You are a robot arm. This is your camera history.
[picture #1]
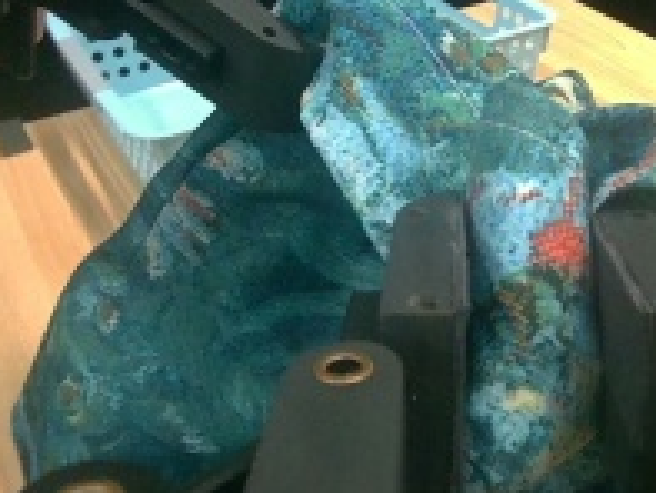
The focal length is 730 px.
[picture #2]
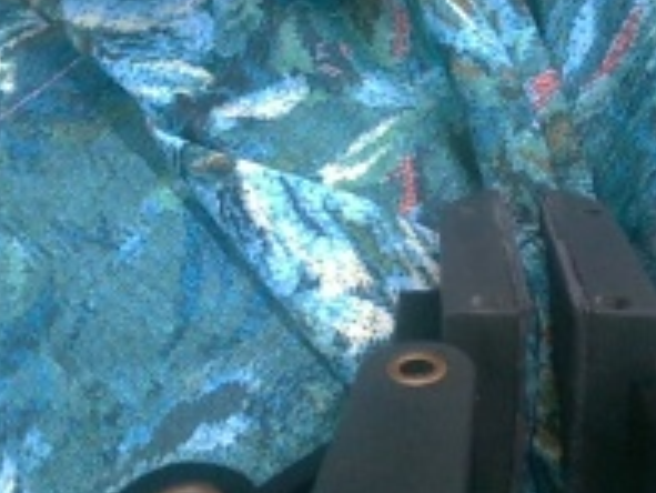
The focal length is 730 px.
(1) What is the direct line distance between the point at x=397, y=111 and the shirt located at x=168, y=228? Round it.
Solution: About 4 centimeters.
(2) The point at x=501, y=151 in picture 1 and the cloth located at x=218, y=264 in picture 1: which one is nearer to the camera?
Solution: The point at x=501, y=151 in picture 1.
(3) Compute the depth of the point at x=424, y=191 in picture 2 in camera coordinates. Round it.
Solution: About 11 centimeters.
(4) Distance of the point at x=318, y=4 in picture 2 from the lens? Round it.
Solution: About 13 centimeters.
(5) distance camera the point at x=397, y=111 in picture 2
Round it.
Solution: About 13 centimeters.
